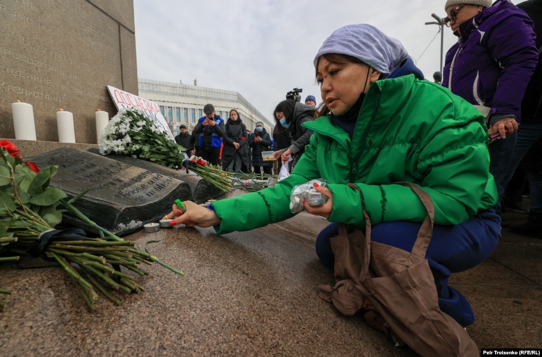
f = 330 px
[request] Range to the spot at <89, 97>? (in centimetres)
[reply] Approx. 208.9 cm
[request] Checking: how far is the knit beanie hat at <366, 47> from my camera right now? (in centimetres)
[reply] Approx. 84.3 cm
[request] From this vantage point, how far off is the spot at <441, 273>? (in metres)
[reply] Approx. 0.733 m
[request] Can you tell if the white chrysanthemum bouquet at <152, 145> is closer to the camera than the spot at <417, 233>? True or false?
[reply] False
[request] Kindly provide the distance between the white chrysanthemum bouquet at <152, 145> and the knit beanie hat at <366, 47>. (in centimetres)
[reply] Approx. 116.2 cm
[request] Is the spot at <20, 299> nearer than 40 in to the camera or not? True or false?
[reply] True
